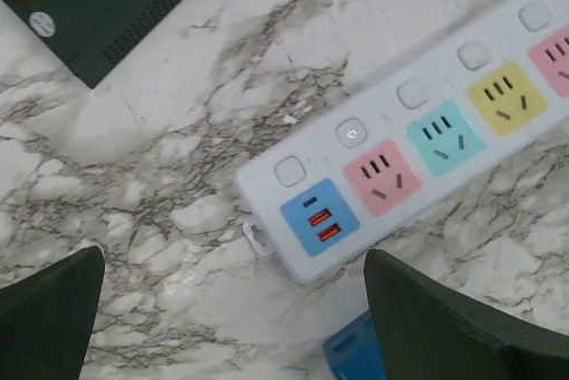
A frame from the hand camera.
### If the camera image were accidentally flipped horizontally once, which side of the gripper would the white power strip be on, left or right?
left

### If the camera wanted to lean toward the black perforated box at pixel (93,13), which way would it lean, left or right?
left

### If a wipe transition reveals the image starting from the left edge, is the gripper revealed before or after the white power strip?
before

